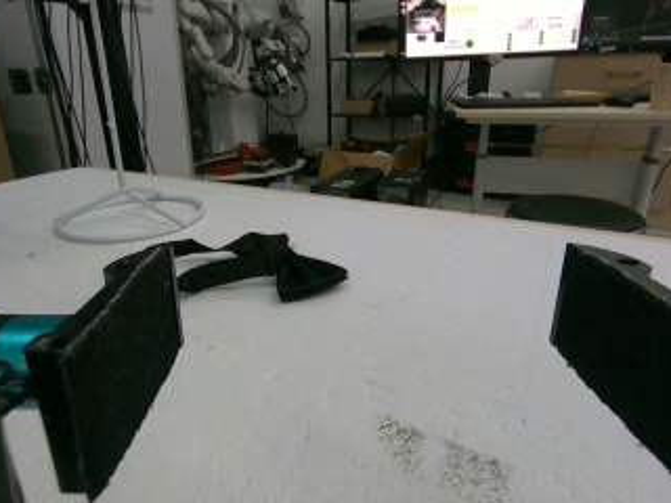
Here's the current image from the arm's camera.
<question>Can you tell how far the surface at column 227, row 112 is from the camera? Use a full sentence.</question>
<answer>Along the camera's viewing axis, the surface at column 227, row 112 is 9.8 feet out.</answer>
<question>Can you tell how far the surface at column 206, row 55 is from the camera? Use a full sentence.</question>
<answer>Along the camera's viewing axis, the surface at column 206, row 55 is 8.6 feet out.</answer>
<question>Can you tell how far the surface at column 240, row 84 is from the camera? Use a full sentence.</question>
<answer>Along the camera's viewing axis, the surface at column 240, row 84 is 9.2 feet out.</answer>
